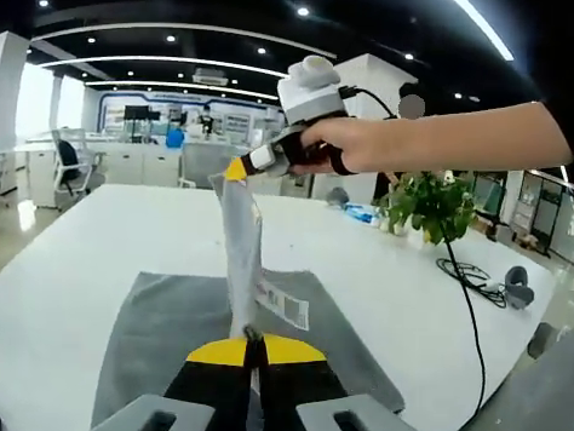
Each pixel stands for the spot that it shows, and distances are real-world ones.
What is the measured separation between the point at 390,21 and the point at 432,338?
3.54m

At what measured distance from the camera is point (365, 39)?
119.26 inches

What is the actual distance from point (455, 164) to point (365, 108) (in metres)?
3.58

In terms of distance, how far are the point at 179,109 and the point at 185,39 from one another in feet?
6.67

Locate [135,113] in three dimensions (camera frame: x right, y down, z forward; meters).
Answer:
(-3.384, -2.354, 4.742)

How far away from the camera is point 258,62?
473.4cm

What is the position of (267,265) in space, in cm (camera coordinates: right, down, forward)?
(-4.5, 11.3, 57.1)

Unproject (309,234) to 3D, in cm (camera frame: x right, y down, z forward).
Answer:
(7.3, 6.1, 83.2)

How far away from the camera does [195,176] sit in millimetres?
2400

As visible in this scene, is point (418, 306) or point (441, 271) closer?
point (418, 306)

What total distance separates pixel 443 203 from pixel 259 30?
3.89m

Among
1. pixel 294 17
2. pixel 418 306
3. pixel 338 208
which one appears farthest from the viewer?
pixel 294 17

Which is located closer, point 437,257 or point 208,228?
point 208,228

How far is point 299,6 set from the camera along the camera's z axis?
99.31 inches

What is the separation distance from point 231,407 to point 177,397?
0.67 inches

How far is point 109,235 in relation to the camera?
1.746ft

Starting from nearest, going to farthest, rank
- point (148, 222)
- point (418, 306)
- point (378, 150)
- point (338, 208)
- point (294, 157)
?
point (378, 150)
point (294, 157)
point (418, 306)
point (148, 222)
point (338, 208)

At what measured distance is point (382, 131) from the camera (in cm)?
22.4

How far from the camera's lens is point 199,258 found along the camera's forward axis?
538 millimetres

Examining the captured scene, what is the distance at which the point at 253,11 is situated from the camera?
2.70 m

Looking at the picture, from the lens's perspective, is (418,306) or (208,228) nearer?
(418,306)

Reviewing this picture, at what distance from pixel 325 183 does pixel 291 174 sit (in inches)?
138.31

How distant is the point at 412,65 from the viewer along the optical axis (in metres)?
3.34
